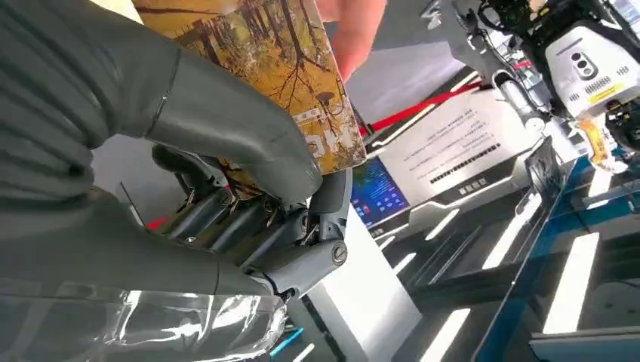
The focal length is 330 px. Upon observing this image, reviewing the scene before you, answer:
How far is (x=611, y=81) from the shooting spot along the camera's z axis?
1362 mm

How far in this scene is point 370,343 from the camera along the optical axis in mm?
3399

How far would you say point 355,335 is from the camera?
11.020ft

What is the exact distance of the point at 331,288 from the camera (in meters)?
3.476

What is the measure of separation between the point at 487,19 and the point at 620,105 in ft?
2.437

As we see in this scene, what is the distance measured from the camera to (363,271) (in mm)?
3762

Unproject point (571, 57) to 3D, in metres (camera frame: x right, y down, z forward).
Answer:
(1.101, -0.556, 1.418)

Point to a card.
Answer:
(280, 53)

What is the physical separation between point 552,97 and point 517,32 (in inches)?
14.52

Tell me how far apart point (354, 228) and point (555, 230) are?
86.96 inches

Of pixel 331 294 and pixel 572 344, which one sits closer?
pixel 572 344

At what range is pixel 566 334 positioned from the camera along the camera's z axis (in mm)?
2003

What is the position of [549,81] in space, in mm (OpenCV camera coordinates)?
(1075, -485, 1518)

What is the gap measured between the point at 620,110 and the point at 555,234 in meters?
2.502

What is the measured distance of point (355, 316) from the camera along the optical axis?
11.344ft

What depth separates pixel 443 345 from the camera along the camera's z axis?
9.217 feet
